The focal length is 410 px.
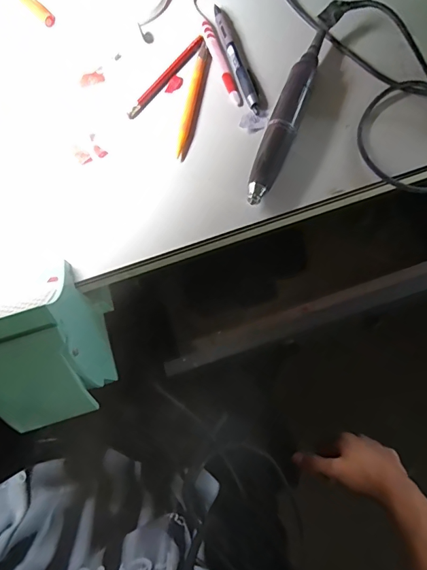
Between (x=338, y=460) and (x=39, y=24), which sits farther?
(x=338, y=460)

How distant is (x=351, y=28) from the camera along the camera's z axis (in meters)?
0.410

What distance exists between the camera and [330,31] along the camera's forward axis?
1.348 ft

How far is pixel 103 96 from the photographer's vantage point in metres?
0.411

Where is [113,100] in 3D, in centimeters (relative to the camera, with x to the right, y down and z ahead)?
(-9.8, -18.2, 40.6)

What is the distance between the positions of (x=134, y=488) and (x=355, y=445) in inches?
12.09

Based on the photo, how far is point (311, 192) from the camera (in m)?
0.366

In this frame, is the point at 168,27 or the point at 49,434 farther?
the point at 168,27

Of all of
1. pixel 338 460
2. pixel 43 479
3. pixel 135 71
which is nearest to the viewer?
pixel 43 479

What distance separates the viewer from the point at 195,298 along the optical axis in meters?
0.505

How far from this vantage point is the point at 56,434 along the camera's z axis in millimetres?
390

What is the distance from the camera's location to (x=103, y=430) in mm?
389

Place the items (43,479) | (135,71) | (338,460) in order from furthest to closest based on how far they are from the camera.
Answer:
1. (338,460)
2. (135,71)
3. (43,479)

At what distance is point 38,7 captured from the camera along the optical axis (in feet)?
1.417

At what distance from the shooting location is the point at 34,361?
0.296 metres

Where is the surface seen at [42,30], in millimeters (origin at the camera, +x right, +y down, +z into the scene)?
(-178, -265, 428)

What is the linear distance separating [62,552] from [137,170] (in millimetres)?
321

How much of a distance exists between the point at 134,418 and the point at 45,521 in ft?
0.353

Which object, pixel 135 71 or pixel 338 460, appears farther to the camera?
pixel 338 460

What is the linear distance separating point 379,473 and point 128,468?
304mm

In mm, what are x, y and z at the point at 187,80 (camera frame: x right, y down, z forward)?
(-26, -203, 408)

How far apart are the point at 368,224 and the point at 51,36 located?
1.407ft

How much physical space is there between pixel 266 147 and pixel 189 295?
209mm
